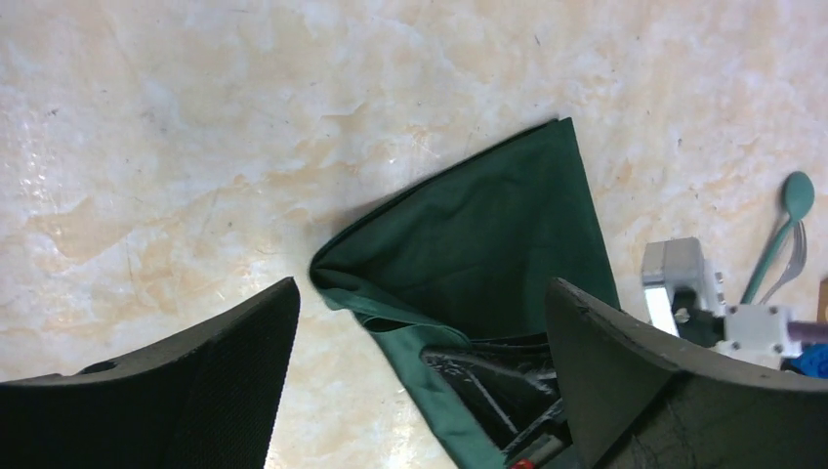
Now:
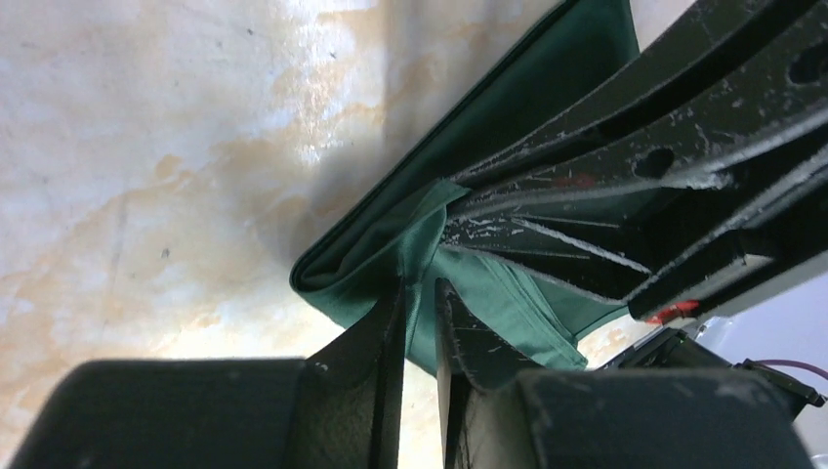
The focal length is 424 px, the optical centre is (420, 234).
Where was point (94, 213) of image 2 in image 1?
[203, 196]
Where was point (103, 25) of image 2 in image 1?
[225, 116]
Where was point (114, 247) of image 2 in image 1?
[207, 215]
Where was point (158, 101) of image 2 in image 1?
[241, 148]
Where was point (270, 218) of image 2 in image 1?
[287, 217]
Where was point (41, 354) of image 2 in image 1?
[163, 264]
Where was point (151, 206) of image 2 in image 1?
[228, 198]
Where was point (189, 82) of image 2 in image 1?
[256, 141]
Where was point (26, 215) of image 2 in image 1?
[177, 191]
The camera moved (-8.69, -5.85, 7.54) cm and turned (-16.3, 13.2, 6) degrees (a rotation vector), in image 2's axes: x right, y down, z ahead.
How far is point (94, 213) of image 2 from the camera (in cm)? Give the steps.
Same point in image 1: (203, 196)
Lens distortion: small
With the camera's turn undone = (203, 196) rotated by (16.3, -13.2, -6) degrees = (27, 84)
Disparity in y = 84 - 213 = -129 px
Pixels from centre = 84 - 234 = -150 px
Depth = (focal length * move down - pixels from centre * move ahead) / disparity = (424 * (-5.85) - (-150) * 7.54) / (-129) = (-2480.4 - (-1131)) / (-129) = -1349.4 / (-129) = 10.5 cm
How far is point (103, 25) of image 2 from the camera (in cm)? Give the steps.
Same point in image 1: (225, 116)
Lens distortion: small
With the camera's turn undone = (225, 116) rotated by (16.3, -13.2, -6) degrees = (25, -29)
Disparity in x = 25 - 103 = -78 px
Pixels from centre = 25 - 420 = -395 px
Depth = (focal length * move right - pixels from centre * move ahead) / disparity = (424 * (-8.69) - (-395) * 7.54) / (-78) = (-3684.56 - (-2978.3)) / (-78) = -706.26 / (-78) = 9.1 cm
